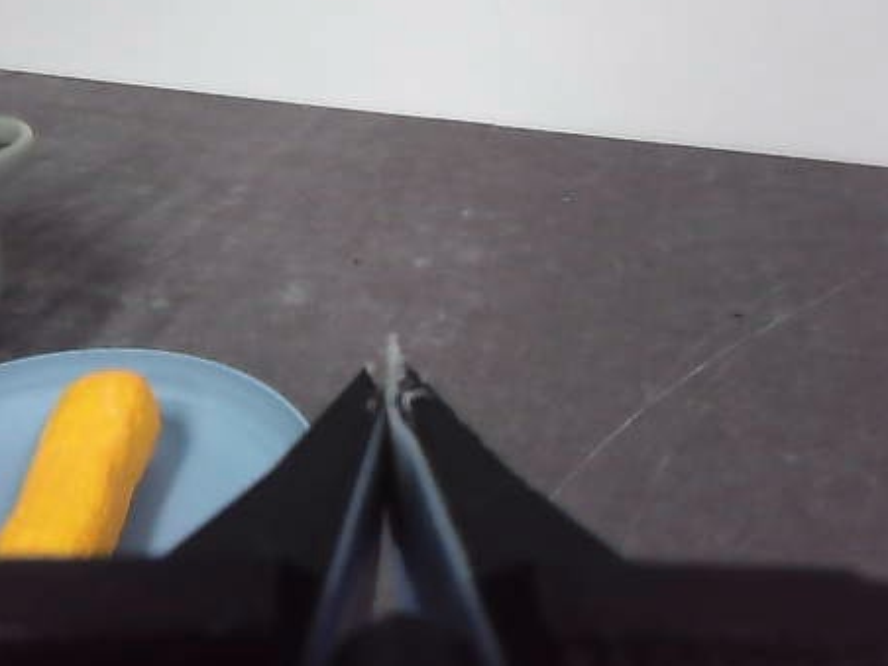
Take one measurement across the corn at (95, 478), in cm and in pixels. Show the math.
Real span ~ 3.8 cm
Opposite edges: (35, 451), (132, 495)
Span in pixels = sqrt((132 - 35)**2 + (495 - 451)**2) = 107 px
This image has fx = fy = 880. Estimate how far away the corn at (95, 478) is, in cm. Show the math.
Depth = focal length * real span / span in pixels = 880 * 3.8 / 107 = 31.3 cm
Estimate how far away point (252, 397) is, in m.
0.39
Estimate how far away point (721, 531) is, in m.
0.35
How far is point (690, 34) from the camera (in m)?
0.71
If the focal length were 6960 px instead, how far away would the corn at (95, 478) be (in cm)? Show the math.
Depth = focal length * real span / span in pixels = 6960 * 3.8 / 107 = 247.2 cm
